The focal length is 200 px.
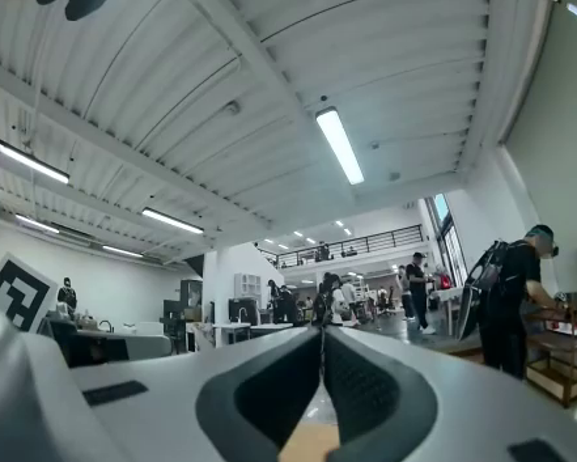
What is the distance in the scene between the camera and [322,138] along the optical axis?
81.12 inches

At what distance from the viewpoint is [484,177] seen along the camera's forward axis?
5.792ft

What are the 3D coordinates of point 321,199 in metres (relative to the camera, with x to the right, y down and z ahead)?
(0.563, -0.551, 3.389)

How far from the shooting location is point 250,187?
298.6 cm

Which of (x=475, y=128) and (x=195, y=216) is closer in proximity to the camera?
(x=475, y=128)

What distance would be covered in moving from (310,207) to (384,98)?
230.7 centimetres

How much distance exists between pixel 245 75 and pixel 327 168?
1.543m

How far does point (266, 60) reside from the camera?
1189mm

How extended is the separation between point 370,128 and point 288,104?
0.973 metres

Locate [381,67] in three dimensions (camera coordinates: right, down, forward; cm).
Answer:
(72.2, -138.9, 125.7)

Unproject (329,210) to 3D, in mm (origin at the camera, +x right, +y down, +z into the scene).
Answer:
(744, -391, 3588)

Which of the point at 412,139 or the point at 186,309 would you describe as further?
the point at 186,309

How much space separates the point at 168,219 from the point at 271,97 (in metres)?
2.584

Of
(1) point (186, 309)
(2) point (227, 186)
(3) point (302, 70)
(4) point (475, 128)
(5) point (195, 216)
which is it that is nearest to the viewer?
(3) point (302, 70)

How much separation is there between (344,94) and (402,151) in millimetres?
1182

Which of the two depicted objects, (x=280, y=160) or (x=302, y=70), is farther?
(x=280, y=160)

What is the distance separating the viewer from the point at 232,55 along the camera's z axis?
4.043 ft

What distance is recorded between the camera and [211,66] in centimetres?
130.1

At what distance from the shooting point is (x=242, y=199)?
3284 mm

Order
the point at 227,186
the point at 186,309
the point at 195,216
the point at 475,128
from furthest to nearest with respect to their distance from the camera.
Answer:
the point at 186,309
the point at 195,216
the point at 227,186
the point at 475,128

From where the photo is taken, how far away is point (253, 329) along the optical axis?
3.489m

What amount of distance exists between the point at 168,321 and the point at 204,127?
4914 millimetres

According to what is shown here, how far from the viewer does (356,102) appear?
63.91 inches
